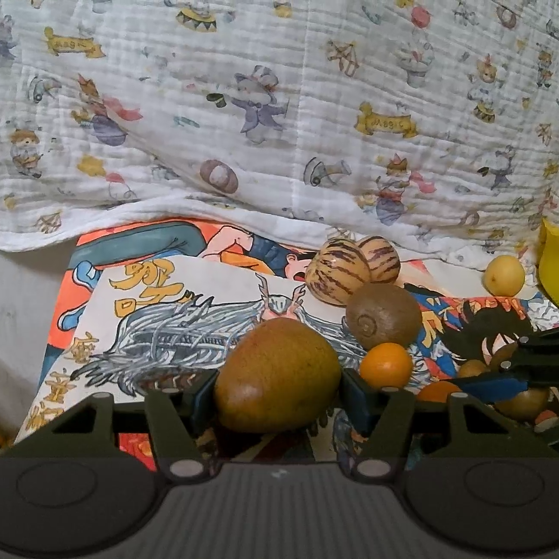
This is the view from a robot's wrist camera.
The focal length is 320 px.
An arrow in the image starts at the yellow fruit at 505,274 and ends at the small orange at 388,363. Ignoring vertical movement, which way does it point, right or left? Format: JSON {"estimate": "left"}
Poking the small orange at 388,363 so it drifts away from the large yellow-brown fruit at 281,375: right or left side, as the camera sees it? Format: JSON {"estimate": "left"}
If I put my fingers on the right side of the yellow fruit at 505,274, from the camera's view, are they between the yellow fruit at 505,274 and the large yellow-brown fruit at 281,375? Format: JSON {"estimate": "no"}
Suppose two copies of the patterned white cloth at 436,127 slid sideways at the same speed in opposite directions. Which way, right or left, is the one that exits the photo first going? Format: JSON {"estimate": "right"}
